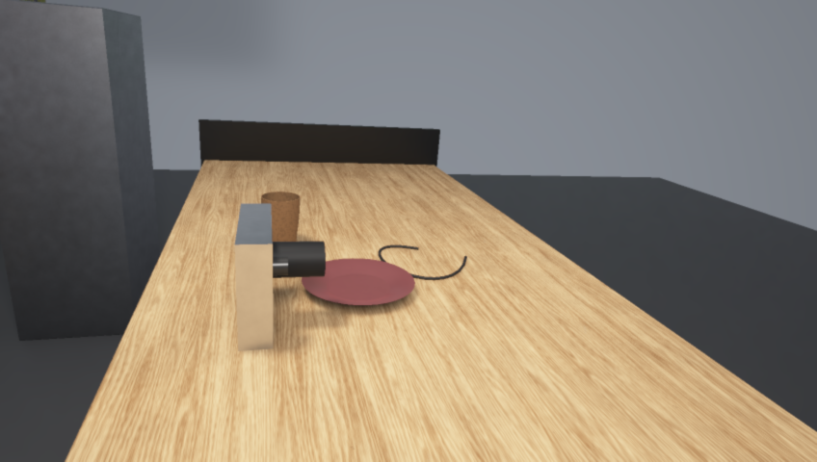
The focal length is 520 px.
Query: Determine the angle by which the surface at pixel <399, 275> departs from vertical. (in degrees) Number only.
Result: 74
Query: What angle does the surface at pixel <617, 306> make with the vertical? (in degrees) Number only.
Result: 90
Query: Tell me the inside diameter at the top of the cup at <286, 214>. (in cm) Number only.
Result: 7
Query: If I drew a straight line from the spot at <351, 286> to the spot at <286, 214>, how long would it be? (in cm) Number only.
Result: 20
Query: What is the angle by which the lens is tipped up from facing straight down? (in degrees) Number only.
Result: 71
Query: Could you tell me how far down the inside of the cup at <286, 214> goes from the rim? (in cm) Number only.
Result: 9
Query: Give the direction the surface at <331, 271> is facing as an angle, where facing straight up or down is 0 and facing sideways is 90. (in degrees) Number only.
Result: 21
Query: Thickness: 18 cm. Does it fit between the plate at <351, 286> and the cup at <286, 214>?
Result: no
